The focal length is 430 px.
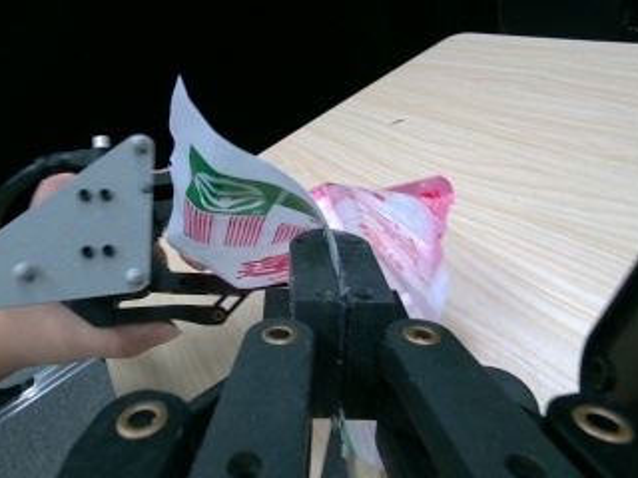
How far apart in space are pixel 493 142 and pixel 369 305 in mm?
381

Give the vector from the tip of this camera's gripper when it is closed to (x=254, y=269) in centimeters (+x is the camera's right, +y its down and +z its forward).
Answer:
(-2.5, 0.5, 4.8)

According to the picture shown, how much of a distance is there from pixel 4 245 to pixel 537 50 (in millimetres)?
565

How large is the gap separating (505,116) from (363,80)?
1181mm

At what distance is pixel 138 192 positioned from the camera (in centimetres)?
15.6

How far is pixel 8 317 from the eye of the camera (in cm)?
22.1

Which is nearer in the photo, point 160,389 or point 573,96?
point 160,389

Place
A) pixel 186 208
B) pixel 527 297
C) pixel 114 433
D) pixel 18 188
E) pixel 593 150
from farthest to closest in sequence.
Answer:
pixel 593 150
pixel 527 297
pixel 18 188
pixel 186 208
pixel 114 433

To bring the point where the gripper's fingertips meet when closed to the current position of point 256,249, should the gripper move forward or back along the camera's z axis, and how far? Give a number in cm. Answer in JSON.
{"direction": "forward", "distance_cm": 3.7}

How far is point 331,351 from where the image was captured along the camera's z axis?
81 millimetres

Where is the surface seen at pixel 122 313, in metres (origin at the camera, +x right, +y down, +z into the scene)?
(-0.095, 0.036, 0.202)

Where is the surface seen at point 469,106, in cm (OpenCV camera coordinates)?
(15.9, -14.1, 47.2)

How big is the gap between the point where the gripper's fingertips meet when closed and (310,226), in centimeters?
2.2

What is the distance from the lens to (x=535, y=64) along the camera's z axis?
0.494m

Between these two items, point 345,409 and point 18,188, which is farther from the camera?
point 18,188

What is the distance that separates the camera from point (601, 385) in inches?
5.36

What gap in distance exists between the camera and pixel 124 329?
208mm

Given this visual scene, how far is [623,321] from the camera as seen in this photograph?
5.07 inches

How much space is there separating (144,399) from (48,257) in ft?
0.343

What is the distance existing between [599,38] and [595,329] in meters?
1.583

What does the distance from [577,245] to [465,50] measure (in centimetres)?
37.0

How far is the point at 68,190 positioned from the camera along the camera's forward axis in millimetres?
145

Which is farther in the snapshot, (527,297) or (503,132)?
(503,132)

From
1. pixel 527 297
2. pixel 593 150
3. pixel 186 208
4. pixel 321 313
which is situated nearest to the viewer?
pixel 321 313

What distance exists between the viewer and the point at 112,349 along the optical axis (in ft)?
0.693

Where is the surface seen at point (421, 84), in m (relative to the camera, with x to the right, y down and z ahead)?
(0.125, -0.190, 0.540)

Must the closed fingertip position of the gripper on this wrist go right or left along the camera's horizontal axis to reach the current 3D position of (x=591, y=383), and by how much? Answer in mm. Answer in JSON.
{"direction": "right", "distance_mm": 84}
